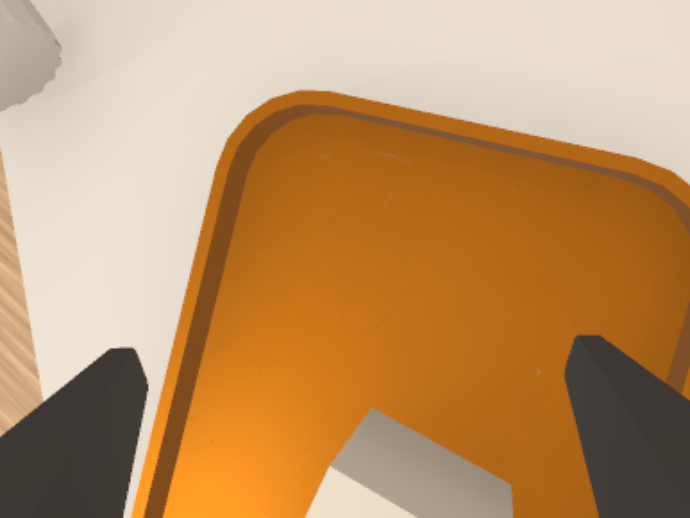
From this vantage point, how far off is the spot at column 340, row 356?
From where the picture was taken, the spot at column 340, row 356 is about 0.164 m away.
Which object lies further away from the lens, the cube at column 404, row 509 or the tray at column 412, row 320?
From the camera's viewpoint, the farther of the cube at column 404, row 509 and the tray at column 412, row 320 is the tray.
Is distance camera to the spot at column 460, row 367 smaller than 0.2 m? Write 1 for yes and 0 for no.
1
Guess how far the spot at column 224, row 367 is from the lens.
The spot at column 224, row 367 sits 0.173 m from the camera.
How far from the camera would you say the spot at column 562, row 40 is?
The range from the camera to the spot at column 562, row 40 is 0.147 m.
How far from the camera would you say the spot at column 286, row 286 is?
Seen from the camera, the spot at column 286, row 286 lies at a depth of 0.167 m.
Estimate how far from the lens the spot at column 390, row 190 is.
The photo places the spot at column 390, row 190 at a depth of 0.158 m.
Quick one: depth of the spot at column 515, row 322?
The distance from the camera to the spot at column 515, row 322 comes out to 0.151 m.
